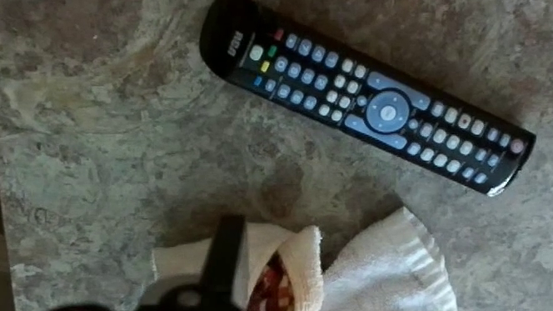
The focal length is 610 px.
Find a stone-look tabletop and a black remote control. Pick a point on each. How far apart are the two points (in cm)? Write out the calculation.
Stone-look tabletop: pixel (114, 185), depth ≈ 39.7 cm
Black remote control: pixel (368, 94), depth ≈ 35.3 cm
Difference in the image plane ≈ 16.9 cm
Depth difference = 39.7 − 35.3 = 4.4 cm
Distance = √(difference in the image plane² + depth difference²) = √(16.9² + 4.4²) = 17.5 cm
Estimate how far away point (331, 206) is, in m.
0.414
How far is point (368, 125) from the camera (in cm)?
36.1
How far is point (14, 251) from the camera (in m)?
0.412
